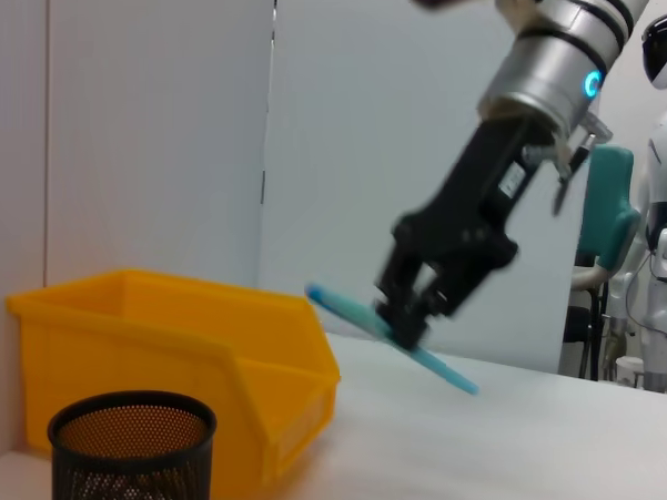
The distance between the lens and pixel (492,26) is 0.784 meters.
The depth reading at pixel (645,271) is 2.004 meters.
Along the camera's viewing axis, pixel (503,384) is 0.747 meters out.
